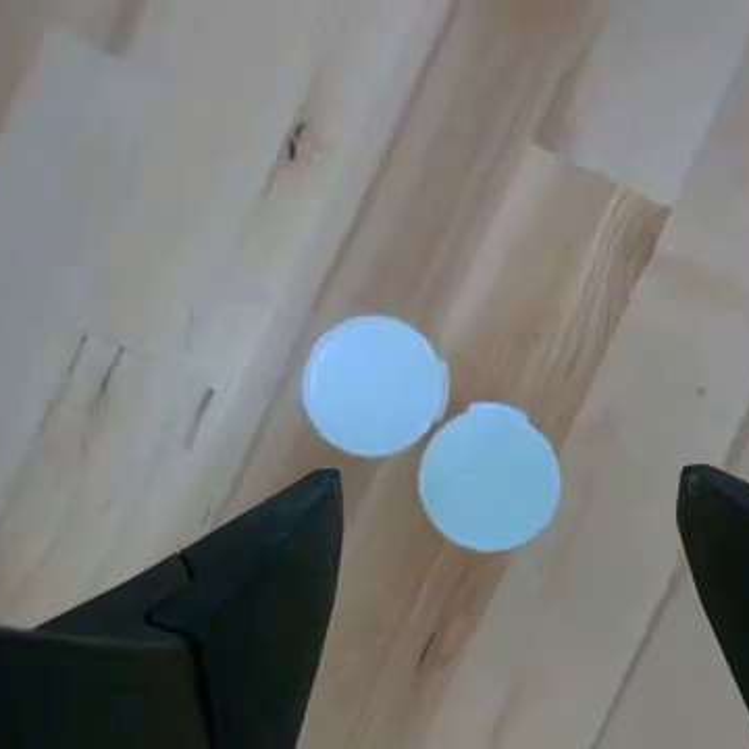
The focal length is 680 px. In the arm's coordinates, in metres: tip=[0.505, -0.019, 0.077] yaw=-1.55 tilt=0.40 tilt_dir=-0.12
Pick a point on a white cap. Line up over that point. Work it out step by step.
White cap: pixel (492, 460)
Where the gripper would land: (499, 487)
Offset right in the picture ≈ -0.001 m
Offset up in the picture ≈ 0.005 m
Picture right, in the arm's axes = (cos(yaw), sin(yaw)) = (cos(-1.55), sin(-1.55)) = (0.021, -1.000)
Picture up, in the arm's axes = (-sin(yaw), cos(yaw)) = (1.000, 0.021)
Move = offset right × picture right + offset up × picture up = -0.001 × (0.021, -1.000) + 0.005 × (1.000, 0.021) = (0.005, 0.001) m
New position = tip + move = (0.505, -0.019) + (0.005, 0.001) = (0.510, -0.018) m
Length of the move = √(0.005² + 0.001²) = 0.005 m
Lined up to begin with (within 0.02 m)? 0.005 < 0.02, so yes
